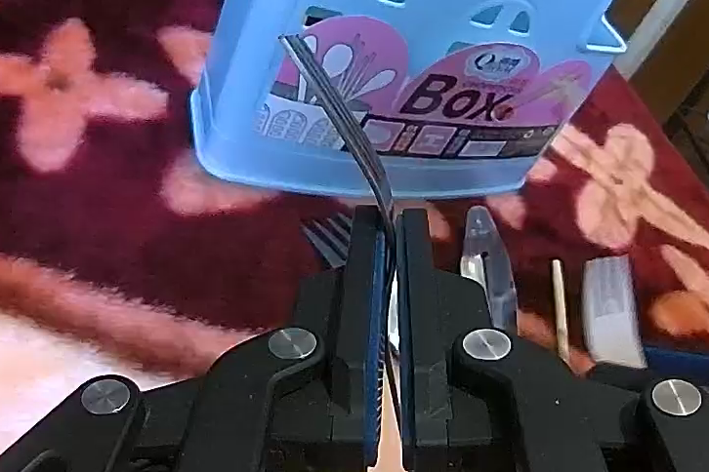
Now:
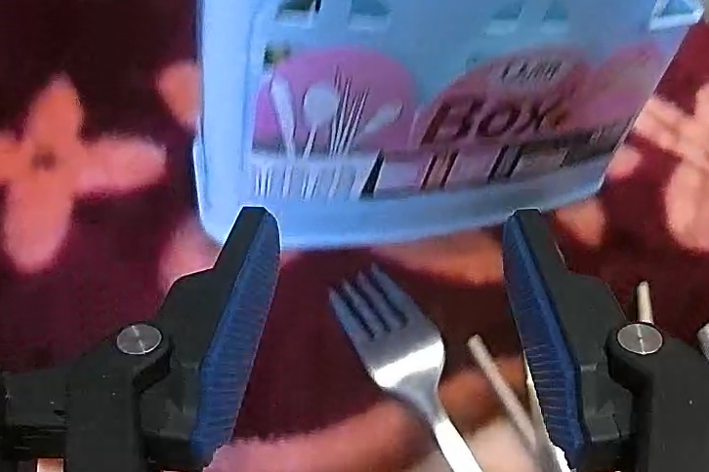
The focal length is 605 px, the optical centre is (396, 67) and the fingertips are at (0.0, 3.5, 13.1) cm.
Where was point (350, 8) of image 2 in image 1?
out of view
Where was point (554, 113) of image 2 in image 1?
[503, 105]
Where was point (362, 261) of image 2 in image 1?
[331, 208]
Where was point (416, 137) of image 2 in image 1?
[398, 104]
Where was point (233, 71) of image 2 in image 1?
[275, 24]
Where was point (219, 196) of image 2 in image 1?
[222, 133]
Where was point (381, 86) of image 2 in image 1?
[385, 55]
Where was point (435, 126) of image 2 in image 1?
[415, 96]
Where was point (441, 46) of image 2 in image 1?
[434, 32]
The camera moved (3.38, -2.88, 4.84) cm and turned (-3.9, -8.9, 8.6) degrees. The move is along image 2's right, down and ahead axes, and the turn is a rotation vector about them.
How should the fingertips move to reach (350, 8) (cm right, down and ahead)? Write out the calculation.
Match in image 1: out of view, so can't triangulate
Depth ~ 16.2 cm
Right of the camera = (x - centre x) * depth / focal length = (350 - 396) * 16.2 / 605 = -1.2 cm
Down from the camera = (y - centre y) * depth / focal length = (8 - 67) * 16.2 / 605 = -1.6 cm
Offset = (right, down, depth) - fingertips = (-1.2, -1.6, 16.2) - (0.0, 3.5, 13.1) = (-1.2, -5.1, 3.1) cm
Between the fingers? no
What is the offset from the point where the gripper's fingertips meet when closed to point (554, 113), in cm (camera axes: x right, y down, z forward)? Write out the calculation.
Match in image 1: (503, 105)
Lens distortion: small
Corrected for the turn = (503, 105) rotated by (3.9, 8.9, -8.6) degrees = (605, 40)
Shift in y = 40 - 113 = -73 px
Pixels from centre = 40 - 67 = -27 px
Depth = (focal length * move down - pixels from centre * move ahead) / shift = (605 * (-2.88) - (-27) * 4.84) / (-73) = (-1742.4 - (-130.68)) / (-73) = -1611.72 / (-73) = 22.1 cm
Right of the camera = (x - centre x) * depth / focal length = (554 - 396) * 22.1 / 605 = 5.8 cm
Down from the camera = (y - centre y) * depth / focal length = (113 - 67) * 22.1 / 605 = 1.7 cm
Offset = (right, down, depth) - fingertips = (5.8, 1.7, 22.1) - (0.0, 3.5, 13.1) = (5.8, -1.8, 9.0) cm
Between the fingers? no
